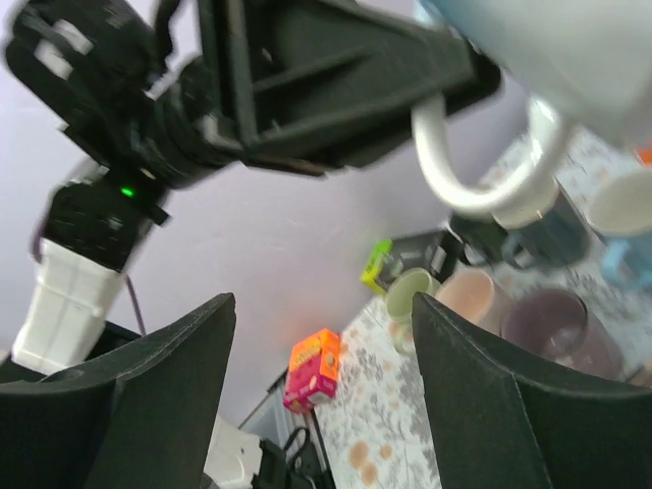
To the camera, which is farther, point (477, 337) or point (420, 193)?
point (420, 193)

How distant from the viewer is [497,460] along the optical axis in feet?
0.247

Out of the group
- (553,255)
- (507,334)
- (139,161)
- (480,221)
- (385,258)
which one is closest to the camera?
(139,161)

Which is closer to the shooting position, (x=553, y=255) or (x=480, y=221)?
(x=553, y=255)

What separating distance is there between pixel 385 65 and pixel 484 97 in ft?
0.112

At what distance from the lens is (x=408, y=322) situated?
60.3cm

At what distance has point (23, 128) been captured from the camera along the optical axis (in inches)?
24.64

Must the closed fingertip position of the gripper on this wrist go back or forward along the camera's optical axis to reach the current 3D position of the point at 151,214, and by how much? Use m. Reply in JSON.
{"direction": "forward", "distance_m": 0.105}

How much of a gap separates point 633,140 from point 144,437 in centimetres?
12.6

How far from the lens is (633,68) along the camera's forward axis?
0.255ft

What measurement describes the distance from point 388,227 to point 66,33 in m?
0.686

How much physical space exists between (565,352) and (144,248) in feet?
2.193

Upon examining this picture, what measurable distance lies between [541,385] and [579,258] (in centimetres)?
52.7

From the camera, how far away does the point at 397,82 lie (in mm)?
130

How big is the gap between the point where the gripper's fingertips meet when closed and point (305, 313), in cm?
71.1

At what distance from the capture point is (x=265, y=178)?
0.736 m

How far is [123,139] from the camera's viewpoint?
0.772ft

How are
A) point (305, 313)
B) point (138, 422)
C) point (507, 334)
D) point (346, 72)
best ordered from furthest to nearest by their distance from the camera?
point (305, 313)
point (507, 334)
point (346, 72)
point (138, 422)

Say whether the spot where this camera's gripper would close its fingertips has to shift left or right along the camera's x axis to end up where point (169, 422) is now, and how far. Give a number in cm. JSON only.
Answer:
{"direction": "left", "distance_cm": 3.3}

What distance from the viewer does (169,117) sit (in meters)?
0.208

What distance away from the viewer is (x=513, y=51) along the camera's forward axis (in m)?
0.099

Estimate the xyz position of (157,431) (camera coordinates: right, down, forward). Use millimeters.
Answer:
(-35, 38, 82)

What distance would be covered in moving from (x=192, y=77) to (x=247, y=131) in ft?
0.221

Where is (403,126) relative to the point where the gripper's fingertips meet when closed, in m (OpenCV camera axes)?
(0.031, -0.065, 0.001)

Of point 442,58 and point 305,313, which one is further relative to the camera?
point 305,313

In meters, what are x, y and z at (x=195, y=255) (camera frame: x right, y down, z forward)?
(-0.248, 0.012, 0.754)

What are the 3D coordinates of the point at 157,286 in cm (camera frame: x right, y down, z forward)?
(-32.1, 7.2, 75.8)
